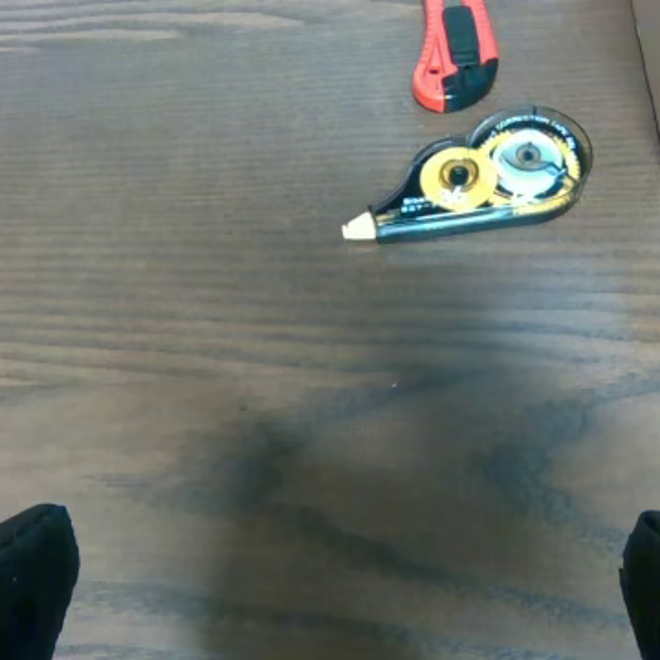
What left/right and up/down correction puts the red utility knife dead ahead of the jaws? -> Right: 0.051m; up: 0.061m
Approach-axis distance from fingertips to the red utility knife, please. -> Approximately 0.219m
